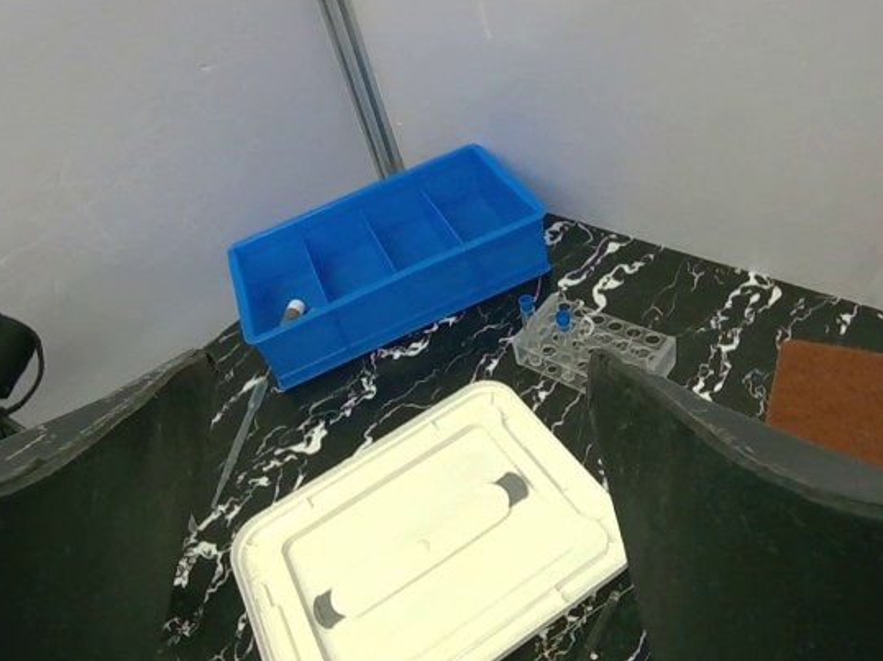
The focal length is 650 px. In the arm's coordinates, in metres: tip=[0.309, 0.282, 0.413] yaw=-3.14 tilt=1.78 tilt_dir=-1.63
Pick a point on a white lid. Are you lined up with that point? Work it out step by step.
White lid: pixel (420, 560)
Going straight down, the gripper lands: below the picture
Gap right in the picture ≈ -0.095 m
Gap up in the picture ≈ 0.173 m
Picture right, in the arm's axes = (cos(yaw), sin(yaw)) = (cos(-3.14), sin(-3.14)) = (-1.000, -0.002)
Picture up, in the arm's axes = (-sin(yaw), cos(yaw)) = (0.002, -1.000)
Move = gap right * picture right + gap up * picture up = -0.095 * (-1.000, -0.002) + 0.173 * (0.002, -1.000) = (0.095, -0.173) m
Target = tip + move = (0.309, 0.282) + (0.095, -0.173) = (0.404, 0.109) m
Length of the move = sqrt(0.095^2 + (-0.173)^2) = 0.197 m
Lined up (within 0.02 m)? 0.197 >= 0.02, so no
